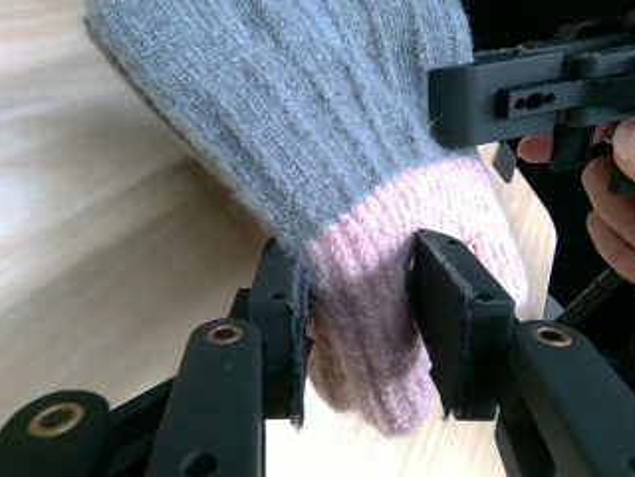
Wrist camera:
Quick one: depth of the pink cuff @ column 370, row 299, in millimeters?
89 mm, roughly.
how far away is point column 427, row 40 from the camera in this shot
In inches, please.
4.9 in or so.
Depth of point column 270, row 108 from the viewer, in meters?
It's about 0.085 m away.
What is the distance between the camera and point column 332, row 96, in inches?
About 3.7 in.
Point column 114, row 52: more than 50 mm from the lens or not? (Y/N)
Y.
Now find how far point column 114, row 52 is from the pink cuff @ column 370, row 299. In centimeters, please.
approx 6.8 cm
